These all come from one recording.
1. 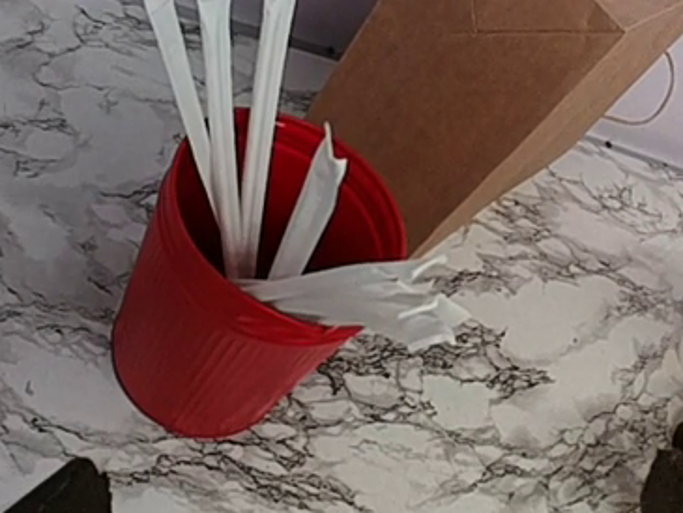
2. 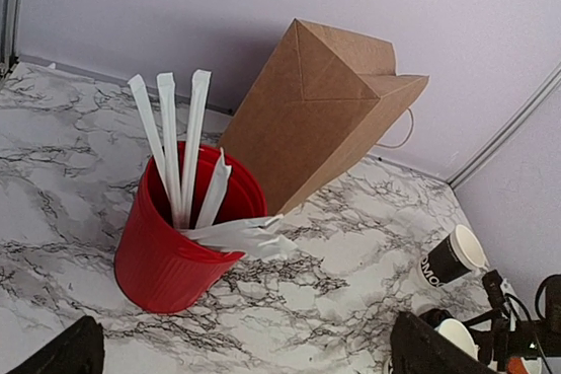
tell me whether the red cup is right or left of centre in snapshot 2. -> left
